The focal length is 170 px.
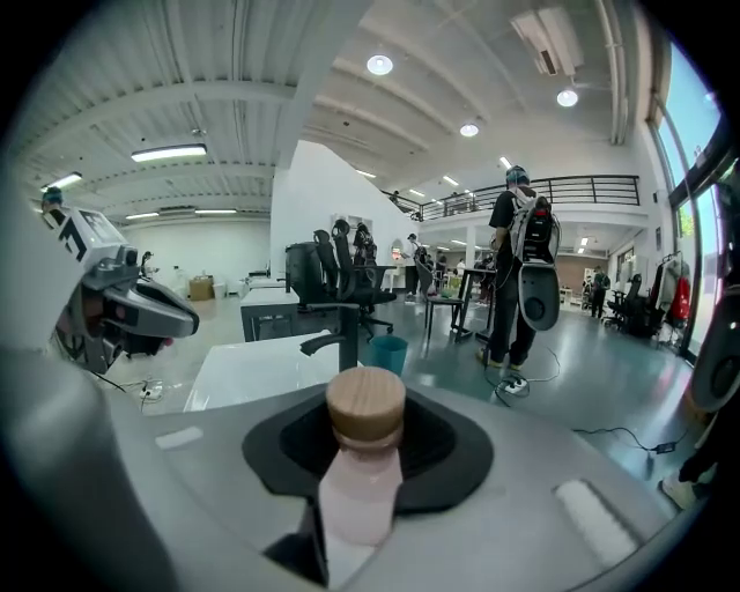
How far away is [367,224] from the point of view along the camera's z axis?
12.605 ft

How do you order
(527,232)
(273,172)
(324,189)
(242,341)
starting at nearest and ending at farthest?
(527,232)
(242,341)
(273,172)
(324,189)

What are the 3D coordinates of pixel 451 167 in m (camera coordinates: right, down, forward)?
(3.122, -4.970, 5.464)

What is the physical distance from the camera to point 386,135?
4.932 meters

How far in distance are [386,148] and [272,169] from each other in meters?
5.268

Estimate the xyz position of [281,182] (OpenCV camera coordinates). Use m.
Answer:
(-1.471, -1.886, 2.404)

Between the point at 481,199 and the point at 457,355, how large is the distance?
19.266ft

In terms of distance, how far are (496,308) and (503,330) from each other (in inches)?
6.86

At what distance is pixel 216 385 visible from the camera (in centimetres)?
30.3

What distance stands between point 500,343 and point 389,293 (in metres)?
1.062

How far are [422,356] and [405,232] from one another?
4.021 metres

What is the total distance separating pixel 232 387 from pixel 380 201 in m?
4.525

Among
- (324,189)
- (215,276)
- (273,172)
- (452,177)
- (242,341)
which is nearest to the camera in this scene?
(242,341)

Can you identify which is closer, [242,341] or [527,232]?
[527,232]

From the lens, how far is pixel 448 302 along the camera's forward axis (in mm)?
1617

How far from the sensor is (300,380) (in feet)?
1.240

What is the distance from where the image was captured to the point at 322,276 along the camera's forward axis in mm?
2511

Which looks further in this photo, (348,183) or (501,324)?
(348,183)

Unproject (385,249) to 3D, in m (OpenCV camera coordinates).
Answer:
(0.379, -1.170, 4.263)

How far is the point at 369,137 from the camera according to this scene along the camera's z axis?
5.015m

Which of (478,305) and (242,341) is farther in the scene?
(478,305)

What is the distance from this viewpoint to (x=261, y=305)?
105.7 centimetres

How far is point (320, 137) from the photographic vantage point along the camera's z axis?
477.8 centimetres
